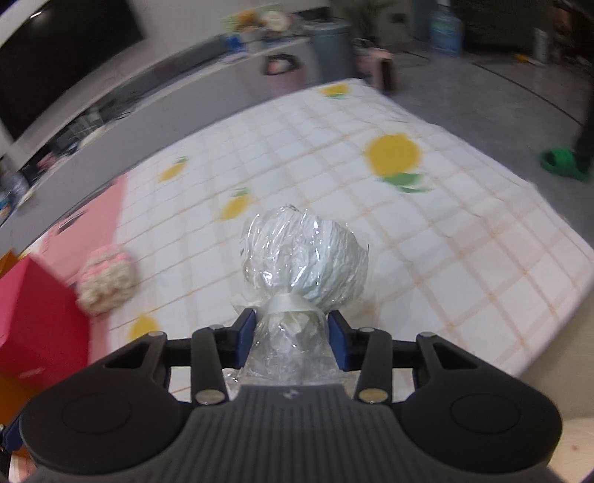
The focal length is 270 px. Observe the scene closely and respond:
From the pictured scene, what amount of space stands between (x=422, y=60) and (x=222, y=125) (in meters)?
1.842

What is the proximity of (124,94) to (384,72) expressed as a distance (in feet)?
4.982

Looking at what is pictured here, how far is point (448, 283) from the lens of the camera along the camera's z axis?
0.203 meters

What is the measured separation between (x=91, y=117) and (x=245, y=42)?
1.063m

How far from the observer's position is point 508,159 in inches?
30.69

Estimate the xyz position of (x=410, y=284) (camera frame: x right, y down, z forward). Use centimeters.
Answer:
(9.6, 2.8, 21.3)

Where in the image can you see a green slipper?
[564, 164]

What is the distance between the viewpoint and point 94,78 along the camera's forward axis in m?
1.130

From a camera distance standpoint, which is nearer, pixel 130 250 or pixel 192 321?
pixel 192 321

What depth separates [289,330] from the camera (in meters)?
0.118

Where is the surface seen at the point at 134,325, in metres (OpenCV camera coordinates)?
(-0.166, 0.080, 0.253)

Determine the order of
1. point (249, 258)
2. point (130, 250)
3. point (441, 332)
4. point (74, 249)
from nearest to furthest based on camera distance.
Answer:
point (249, 258)
point (441, 332)
point (130, 250)
point (74, 249)

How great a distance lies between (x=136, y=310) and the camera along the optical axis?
10.40 inches

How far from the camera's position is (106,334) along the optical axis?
0.834 feet

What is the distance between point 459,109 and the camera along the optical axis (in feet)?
3.357

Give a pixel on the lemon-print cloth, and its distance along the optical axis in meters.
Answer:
(427, 230), 0.238 meters

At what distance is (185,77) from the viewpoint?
1370mm

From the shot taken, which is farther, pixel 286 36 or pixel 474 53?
pixel 474 53

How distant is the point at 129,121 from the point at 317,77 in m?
1.110
